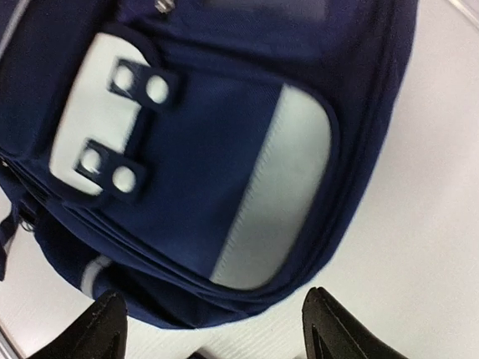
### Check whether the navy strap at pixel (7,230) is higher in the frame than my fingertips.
Yes.

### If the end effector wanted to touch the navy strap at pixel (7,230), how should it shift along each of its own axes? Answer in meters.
left: 0.267, down: 0.121, forward: 0.159

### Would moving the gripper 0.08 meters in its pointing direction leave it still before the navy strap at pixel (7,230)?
Yes.

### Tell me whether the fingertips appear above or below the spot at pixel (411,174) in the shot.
Below.

